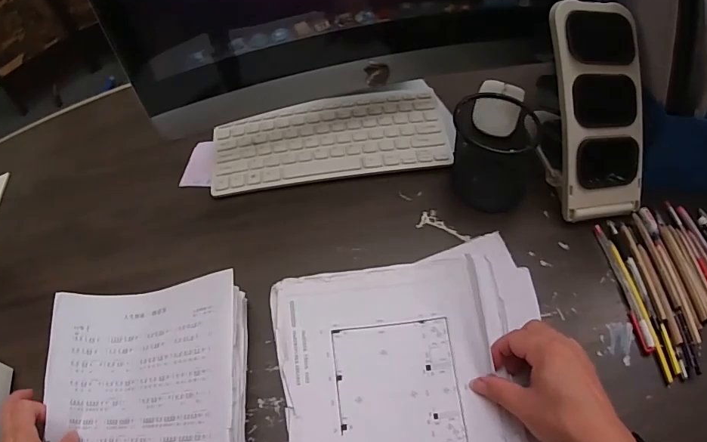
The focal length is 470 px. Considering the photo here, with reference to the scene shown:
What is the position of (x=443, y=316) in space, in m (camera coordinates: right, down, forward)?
(0.083, 0.085, 0.413)

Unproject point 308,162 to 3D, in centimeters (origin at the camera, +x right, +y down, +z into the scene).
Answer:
(-5.1, -6.8, 53.3)

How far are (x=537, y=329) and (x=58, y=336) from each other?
45.7cm

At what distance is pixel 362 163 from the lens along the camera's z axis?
20.74 inches

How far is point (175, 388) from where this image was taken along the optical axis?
367mm

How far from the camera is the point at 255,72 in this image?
2.386 ft

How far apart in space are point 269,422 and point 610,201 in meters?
0.423

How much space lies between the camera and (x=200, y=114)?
19.37 inches

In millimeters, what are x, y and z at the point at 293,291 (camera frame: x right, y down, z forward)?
(-55, 65, 423)

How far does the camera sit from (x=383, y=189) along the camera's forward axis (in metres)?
0.516

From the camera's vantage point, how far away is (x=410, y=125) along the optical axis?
0.544 m

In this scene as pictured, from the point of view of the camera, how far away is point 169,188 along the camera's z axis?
550 mm

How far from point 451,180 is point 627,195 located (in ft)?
0.684

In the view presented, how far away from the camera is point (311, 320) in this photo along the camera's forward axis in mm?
409

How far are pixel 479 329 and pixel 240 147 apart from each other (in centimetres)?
35.0

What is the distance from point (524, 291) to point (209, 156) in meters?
0.408

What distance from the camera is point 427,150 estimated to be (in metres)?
0.527

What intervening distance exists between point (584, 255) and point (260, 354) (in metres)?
0.352
